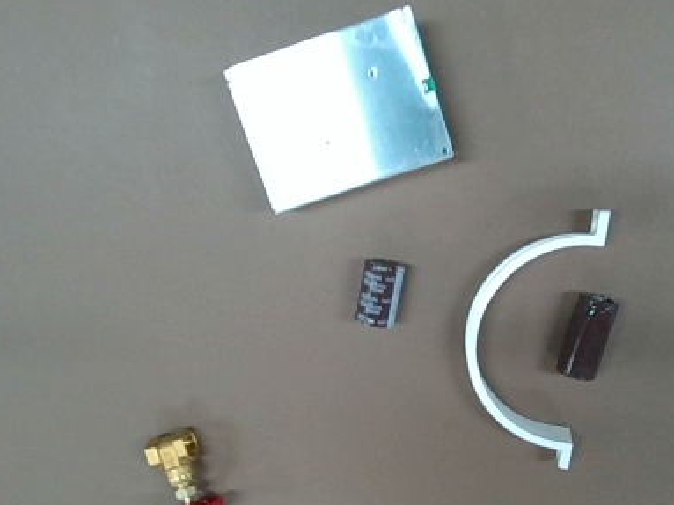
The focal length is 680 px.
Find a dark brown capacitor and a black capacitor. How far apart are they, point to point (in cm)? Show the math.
Dark brown capacitor: pixel (585, 335), depth ≈ 49.7 cm
Black capacitor: pixel (380, 291), depth ≈ 49.2 cm
Difference in the image plane ≈ 15.2 cm
Depth difference = 49.7 − 49.2 = 0.5 cm
Total distance = √(difference in the image plane² + depth difference²) = √(15.2² + 0.5²) = 15.2 cm
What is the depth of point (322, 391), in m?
0.54
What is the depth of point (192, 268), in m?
0.52
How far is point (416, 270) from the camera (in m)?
0.52
